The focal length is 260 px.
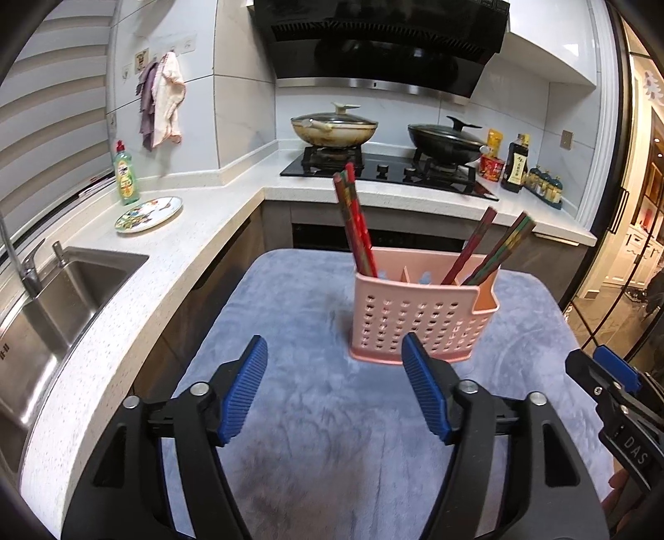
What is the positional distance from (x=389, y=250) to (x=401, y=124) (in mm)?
1034

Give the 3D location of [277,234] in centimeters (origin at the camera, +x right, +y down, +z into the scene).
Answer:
(-17.6, -11.2, 80.3)

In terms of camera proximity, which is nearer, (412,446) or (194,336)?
(412,446)

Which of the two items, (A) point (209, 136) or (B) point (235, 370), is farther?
(A) point (209, 136)

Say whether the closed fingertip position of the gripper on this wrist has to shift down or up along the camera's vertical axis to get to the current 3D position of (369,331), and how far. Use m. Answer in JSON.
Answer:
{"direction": "down", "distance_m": 0.040}

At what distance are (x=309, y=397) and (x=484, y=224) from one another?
0.976 feet

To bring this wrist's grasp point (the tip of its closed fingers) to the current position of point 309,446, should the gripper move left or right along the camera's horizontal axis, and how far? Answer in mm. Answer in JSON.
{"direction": "left", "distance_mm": 26}

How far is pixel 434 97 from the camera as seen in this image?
0.897 meters

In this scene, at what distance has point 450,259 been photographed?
0.955ft

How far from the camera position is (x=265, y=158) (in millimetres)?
1005

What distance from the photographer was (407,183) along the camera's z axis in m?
0.756

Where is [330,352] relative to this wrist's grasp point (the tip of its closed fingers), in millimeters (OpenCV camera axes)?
(-3, 81, 214)

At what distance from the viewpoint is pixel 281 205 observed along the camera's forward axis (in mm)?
735

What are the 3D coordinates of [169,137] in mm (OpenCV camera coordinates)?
(-502, -404, 590)

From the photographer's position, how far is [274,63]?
0.817 m

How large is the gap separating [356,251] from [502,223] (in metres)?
0.682

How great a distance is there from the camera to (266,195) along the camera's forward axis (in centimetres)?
70.6

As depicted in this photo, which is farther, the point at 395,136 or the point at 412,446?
the point at 395,136

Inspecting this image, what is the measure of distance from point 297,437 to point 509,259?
0.877 m

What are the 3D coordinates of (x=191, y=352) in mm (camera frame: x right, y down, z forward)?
(-272, 160, 419)

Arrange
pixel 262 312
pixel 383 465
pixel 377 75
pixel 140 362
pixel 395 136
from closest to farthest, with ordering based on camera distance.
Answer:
pixel 383 465, pixel 140 362, pixel 262 312, pixel 377 75, pixel 395 136

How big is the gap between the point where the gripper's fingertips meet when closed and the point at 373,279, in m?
0.130

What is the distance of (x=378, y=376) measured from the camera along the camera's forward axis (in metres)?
0.312

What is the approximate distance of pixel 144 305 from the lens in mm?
301

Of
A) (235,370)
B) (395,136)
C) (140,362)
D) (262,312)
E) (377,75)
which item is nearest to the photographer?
(235,370)

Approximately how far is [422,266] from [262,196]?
0.543 metres

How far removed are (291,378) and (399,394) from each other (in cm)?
14.1
